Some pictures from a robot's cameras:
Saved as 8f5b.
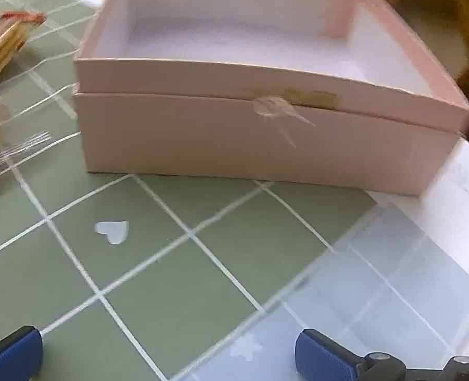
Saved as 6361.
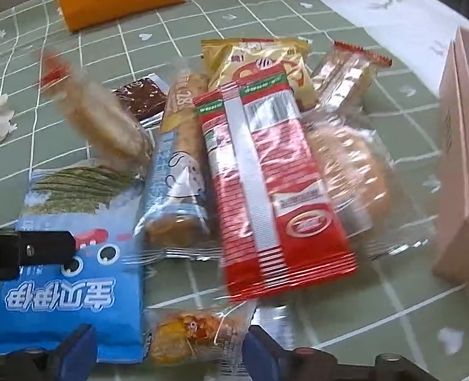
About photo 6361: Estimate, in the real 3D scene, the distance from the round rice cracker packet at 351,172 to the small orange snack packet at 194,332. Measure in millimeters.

117

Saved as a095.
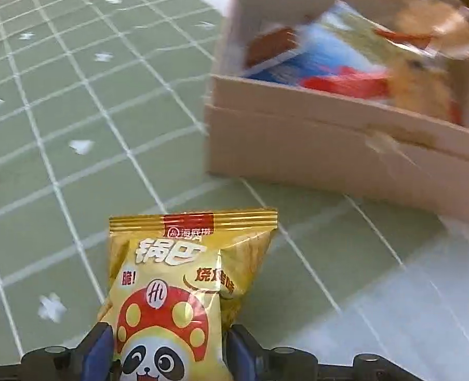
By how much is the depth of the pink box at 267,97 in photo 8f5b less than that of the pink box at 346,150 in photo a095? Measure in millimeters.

35

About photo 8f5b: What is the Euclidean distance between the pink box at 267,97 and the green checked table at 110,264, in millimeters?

101

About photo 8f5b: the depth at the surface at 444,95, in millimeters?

203

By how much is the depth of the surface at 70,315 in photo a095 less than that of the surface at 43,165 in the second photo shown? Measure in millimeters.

108

